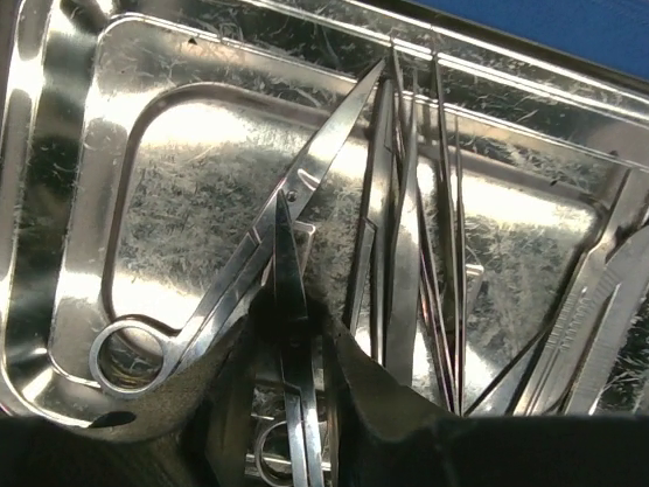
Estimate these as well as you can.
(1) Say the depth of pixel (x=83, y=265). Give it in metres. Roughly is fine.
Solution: 0.14 m
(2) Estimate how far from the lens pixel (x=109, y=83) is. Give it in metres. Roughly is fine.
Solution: 0.13 m
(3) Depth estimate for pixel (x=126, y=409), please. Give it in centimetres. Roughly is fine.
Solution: 8 cm
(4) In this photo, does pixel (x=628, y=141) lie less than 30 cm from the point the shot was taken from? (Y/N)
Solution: Y
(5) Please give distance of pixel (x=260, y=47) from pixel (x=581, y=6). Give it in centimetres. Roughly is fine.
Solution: 10 cm
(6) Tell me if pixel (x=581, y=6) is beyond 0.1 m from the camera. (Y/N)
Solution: Y
